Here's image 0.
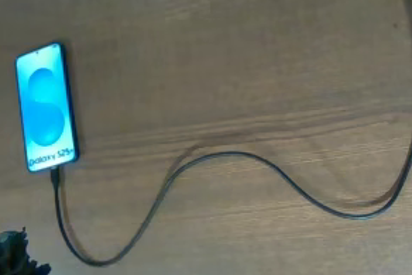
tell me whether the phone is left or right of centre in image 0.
left
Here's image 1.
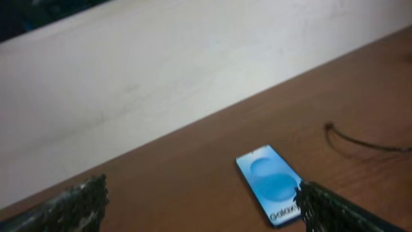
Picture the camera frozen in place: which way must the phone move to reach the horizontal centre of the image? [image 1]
left
